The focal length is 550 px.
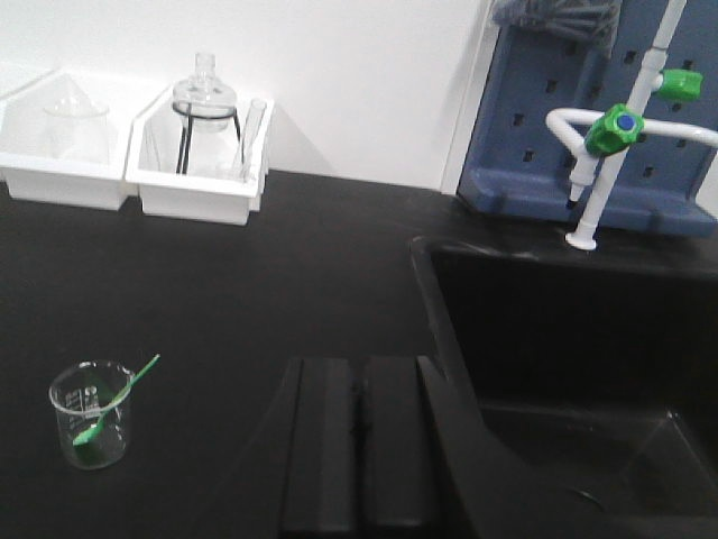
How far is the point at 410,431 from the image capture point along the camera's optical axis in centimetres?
9.7

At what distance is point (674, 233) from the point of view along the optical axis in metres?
0.870

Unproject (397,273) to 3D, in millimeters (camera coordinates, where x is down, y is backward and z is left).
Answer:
(26, -676, -49)

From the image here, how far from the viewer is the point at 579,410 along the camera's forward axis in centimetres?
88.8

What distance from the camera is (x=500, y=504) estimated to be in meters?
0.073

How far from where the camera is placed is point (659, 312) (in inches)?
31.82

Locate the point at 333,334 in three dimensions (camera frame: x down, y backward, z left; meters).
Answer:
(0.082, -0.556, 0.024)

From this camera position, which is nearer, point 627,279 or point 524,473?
point 524,473

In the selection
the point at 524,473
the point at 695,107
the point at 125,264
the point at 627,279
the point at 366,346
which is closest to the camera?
the point at 524,473

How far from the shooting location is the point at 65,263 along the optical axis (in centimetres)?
59.0

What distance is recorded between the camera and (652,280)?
783 mm

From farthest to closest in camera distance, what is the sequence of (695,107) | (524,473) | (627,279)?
(695,107) > (627,279) > (524,473)

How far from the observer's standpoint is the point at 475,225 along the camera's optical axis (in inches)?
32.63

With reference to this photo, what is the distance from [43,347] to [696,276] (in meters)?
0.807

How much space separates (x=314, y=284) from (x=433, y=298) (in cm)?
13.8

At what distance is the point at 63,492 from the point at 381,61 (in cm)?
67.7

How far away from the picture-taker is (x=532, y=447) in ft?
2.724

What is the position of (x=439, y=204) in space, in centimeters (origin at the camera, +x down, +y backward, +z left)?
(-7.4, -87.7, -12.9)

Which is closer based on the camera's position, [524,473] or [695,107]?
[524,473]

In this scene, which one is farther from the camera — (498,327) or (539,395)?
(539,395)

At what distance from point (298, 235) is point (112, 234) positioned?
22.0 centimetres

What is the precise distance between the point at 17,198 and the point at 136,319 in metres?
0.290

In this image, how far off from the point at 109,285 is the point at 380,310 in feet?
0.921
